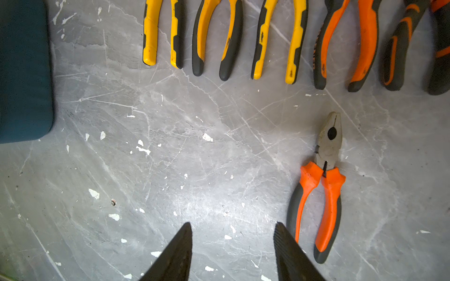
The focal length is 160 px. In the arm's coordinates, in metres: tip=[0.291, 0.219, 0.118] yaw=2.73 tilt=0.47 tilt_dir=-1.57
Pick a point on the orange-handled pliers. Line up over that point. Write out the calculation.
Orange-handled pliers: at (322, 169)
Spot straight below the gripper: (247, 180)
Offset right in the picture: about 0.083 m
Offset up in the picture: about 0.020 m
Picture right, in the arm's axes = (cos(yaw), sin(yaw)) = (cos(2.73), sin(2.73)) = (-0.916, 0.400)
Picture up, in the arm's axes = (-sin(yaw), cos(yaw)) = (-0.400, -0.916)
Move = offset right * picture right + offset up * picture up = 0.083 * (-0.916, 0.400) + 0.020 * (-0.400, -0.916) = (-0.084, 0.015) m
Target = tip + move = (0.291, 0.219) + (-0.084, 0.015) = (0.207, 0.234) m
Distance to move = sqrt((-0.084)^2 + 0.015^2) = 0.085 m
Lined up before the move (within 0.02 m)? 0.085 >= 0.02, so no
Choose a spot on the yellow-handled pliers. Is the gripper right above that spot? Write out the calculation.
Yellow-handled pliers: at (297, 37)
Spot straight below the gripper: (247, 180)
Offset right in the picture: about 0.053 m
Offset up in the picture: about 0.151 m
Picture right, in the arm's axes = (cos(yaw), sin(yaw)) = (cos(2.73), sin(2.73)) = (-0.916, 0.400)
Picture up, in the arm's axes = (-sin(yaw), cos(yaw)) = (-0.400, -0.916)
Move = offset right * picture right + offset up * picture up = 0.053 * (-0.916, 0.400) + 0.151 * (-0.400, -0.916) = (-0.109, -0.117) m
Target = tip + move = (0.291, 0.219) + (-0.109, -0.117) = (0.182, 0.102) m
Distance to move = sqrt((-0.109)^2 + (-0.117)^2) = 0.160 m
Lined up (within 0.02 m)? 0.160 >= 0.02, so no
